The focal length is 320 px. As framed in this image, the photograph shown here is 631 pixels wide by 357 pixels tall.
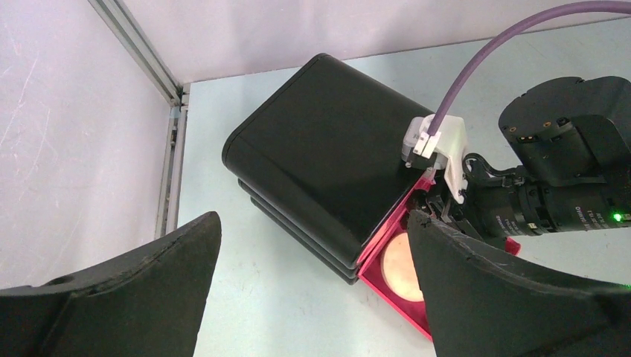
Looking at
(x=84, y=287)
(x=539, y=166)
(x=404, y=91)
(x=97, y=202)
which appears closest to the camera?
(x=84, y=287)

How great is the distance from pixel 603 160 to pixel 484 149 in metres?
0.34

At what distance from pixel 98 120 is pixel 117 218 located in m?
0.15

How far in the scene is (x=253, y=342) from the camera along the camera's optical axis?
432mm

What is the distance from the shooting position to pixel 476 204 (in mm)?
288

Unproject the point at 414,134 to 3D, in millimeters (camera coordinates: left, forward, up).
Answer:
(-86, 284, 41)

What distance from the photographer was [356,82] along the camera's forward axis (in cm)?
37.9

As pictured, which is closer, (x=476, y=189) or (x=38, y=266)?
(x=476, y=189)

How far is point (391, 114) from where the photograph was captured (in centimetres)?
35.3

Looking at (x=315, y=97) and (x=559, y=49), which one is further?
(x=559, y=49)

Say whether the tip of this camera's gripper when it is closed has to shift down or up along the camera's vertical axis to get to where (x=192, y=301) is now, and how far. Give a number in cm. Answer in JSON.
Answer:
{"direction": "down", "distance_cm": 2.6}

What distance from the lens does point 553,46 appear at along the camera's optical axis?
60.4 centimetres

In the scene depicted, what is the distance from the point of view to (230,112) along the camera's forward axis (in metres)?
0.62

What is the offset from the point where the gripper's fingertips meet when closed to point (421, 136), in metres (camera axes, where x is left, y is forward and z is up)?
(-0.088, 0.115, 0.054)

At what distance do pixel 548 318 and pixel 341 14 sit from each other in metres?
0.60

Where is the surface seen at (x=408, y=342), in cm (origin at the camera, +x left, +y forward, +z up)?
(-11.9, 41.2, -21.1)

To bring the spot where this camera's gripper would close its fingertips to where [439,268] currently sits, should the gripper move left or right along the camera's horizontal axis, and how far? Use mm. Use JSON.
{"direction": "right", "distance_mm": 44}

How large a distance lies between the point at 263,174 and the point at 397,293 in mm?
219

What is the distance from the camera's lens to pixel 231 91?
641 mm

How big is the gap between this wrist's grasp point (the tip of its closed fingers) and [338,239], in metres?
0.16

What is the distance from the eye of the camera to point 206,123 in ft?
2.00

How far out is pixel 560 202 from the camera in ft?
0.78

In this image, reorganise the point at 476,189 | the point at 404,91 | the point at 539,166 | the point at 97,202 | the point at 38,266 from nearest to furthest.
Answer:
the point at 539,166
the point at 476,189
the point at 38,266
the point at 97,202
the point at 404,91

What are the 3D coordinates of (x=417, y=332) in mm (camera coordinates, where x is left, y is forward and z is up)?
(-132, 416, -200)

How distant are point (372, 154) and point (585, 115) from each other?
7.00 inches

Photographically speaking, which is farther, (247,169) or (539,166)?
(247,169)

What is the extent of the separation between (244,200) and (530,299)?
49.2cm
